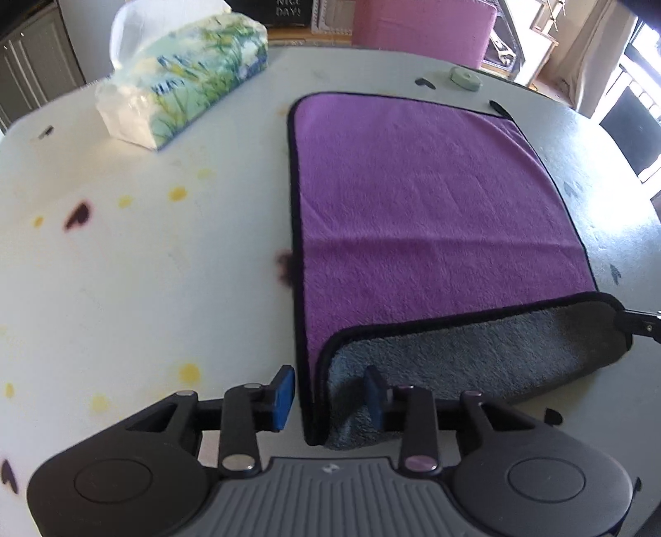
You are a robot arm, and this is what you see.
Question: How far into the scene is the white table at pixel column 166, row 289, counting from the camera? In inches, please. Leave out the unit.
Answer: 7.2

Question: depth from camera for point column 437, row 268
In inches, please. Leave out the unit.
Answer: 8.1

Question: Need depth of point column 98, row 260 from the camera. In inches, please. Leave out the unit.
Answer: 7.2

